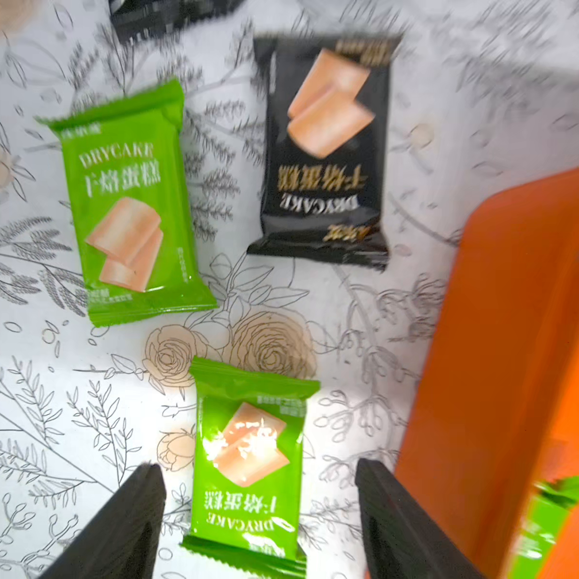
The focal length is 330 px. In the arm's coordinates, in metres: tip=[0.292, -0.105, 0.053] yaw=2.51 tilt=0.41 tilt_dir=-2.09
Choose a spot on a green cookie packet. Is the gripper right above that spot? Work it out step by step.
Green cookie packet: pixel (250, 405)
Going straight down, the gripper lands at: (258, 423)
Offset right in the picture ~ -0.004 m
Offset up in the picture ~ 0.007 m
Picture right, in the arm's axes = (cos(yaw), sin(yaw)) = (cos(2.51), sin(2.51)) = (-0.807, 0.590)
Picture up, in the arm's axes = (-sin(yaw), cos(yaw)) = (-0.590, -0.807)
Move = offset right * picture right + offset up * picture up = -0.004 * (-0.807, 0.590) + 0.007 * (-0.590, -0.807) = (-0.001, -0.008) m
Target = tip + move = (0.292, -0.105) + (-0.001, -0.008) = (0.291, -0.113) m
Distance to move = sqrt((-0.001)**2 + (-0.008)**2) = 0.008 m
Lined up (within 0.02 m)? 0.008 < 0.02, so yes
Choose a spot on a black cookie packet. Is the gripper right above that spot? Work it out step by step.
Black cookie packet: pixel (327, 75)
Going straight down, the gripper lands at: (258, 423)
Offset right in the picture ~ 0.025 m
Offset up in the picture ~ 0.120 m
Picture right, in the arm's axes = (cos(yaw), sin(yaw)) = (cos(2.51), sin(2.51)) = (-0.807, 0.590)
Picture up, in the arm's axes = (-sin(yaw), cos(yaw)) = (-0.590, -0.807)
Move = offset right * picture right + offset up * picture up = 0.025 * (-0.807, 0.590) + 0.120 * (-0.590, -0.807) = (-0.091, -0.082) m
Target = tip + move = (0.292, -0.105) + (-0.091, -0.082) = (0.201, -0.187) m
Distance to move = sqrt((-0.091)**2 + (-0.082)**2) = 0.122 m
Lined up (within 0.02 m)? 0.122 >= 0.02, so no
